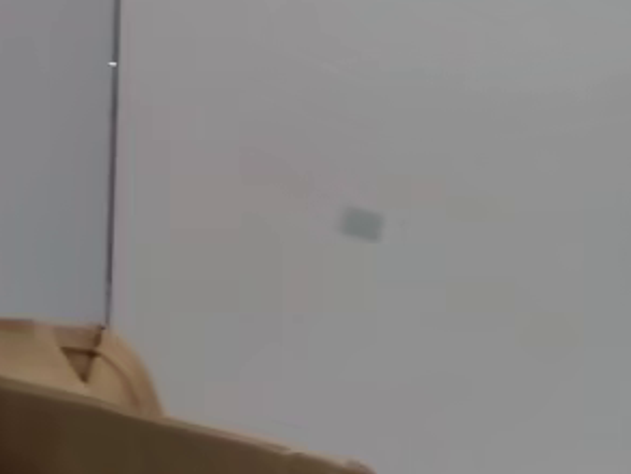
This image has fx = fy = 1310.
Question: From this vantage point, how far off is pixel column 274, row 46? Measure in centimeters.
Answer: 99.2 cm, roughly.

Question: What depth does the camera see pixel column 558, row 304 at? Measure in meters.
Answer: It's 0.920 m away.

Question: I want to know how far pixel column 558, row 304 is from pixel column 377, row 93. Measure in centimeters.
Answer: That's roughly 20.3 cm.

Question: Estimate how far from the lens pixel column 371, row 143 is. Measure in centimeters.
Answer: 96.8 cm, roughly.

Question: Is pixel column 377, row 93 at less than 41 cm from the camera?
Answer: No

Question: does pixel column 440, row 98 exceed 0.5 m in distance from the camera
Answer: Yes

